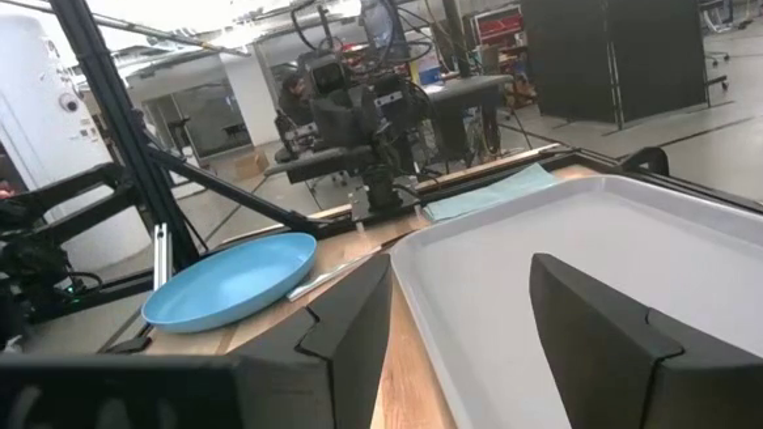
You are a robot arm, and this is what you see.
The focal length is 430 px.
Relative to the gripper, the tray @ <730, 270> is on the right.
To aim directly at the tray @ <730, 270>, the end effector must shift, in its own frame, down.
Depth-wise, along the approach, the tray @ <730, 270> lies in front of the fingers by 9.9 inches.
